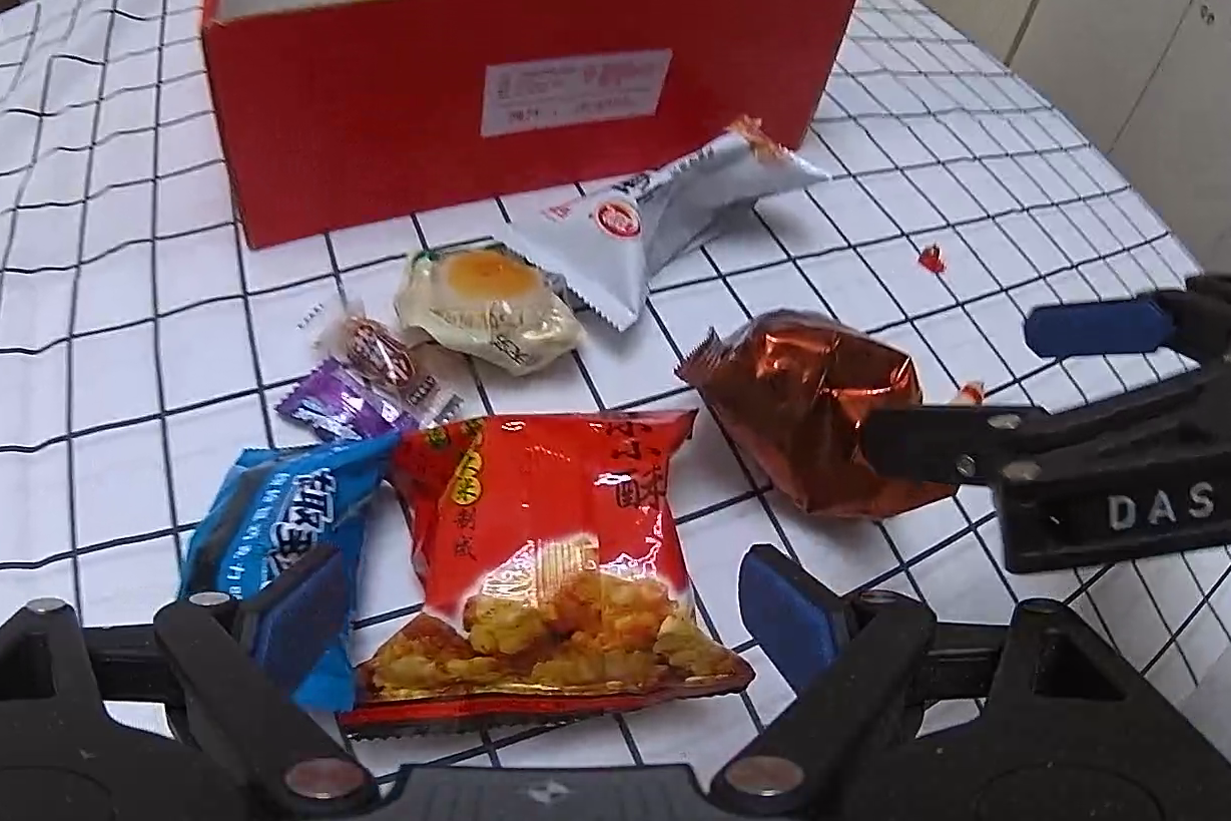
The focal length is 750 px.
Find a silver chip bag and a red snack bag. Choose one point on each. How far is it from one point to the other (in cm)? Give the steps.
Silver chip bag: at (617, 236), depth ≈ 26.4 cm
Red snack bag: at (551, 570), depth ≈ 16.5 cm
Difference in the image plane ≈ 9.7 cm
Depth difference = 26.4 - 16.5 = 9.9 cm
Straight-line distance = √(difference in the image plane² + depth difference²) = √(9.7² + 9.9²) = 13.9 cm
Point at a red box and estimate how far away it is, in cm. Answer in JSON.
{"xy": [440, 23], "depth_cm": 23.5}
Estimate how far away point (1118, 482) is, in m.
0.097
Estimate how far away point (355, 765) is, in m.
0.062
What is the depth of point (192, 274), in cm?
28.0
